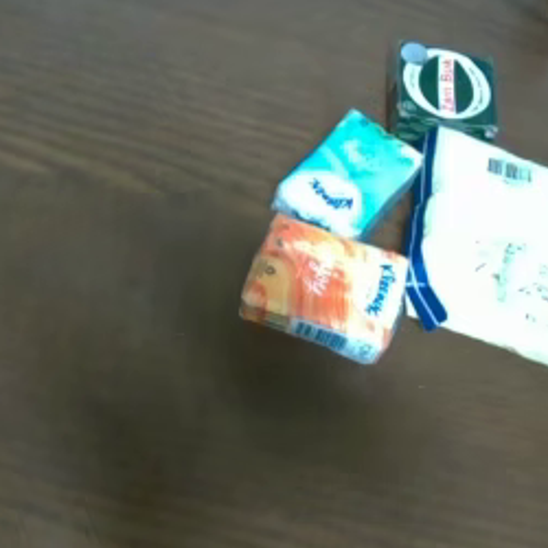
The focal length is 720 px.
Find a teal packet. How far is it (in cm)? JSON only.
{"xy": [351, 178], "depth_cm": 37.3}
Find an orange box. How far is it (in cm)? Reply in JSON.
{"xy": [323, 292], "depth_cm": 34.4}
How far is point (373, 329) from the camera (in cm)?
34.4
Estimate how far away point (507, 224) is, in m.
0.366
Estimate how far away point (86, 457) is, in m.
0.315
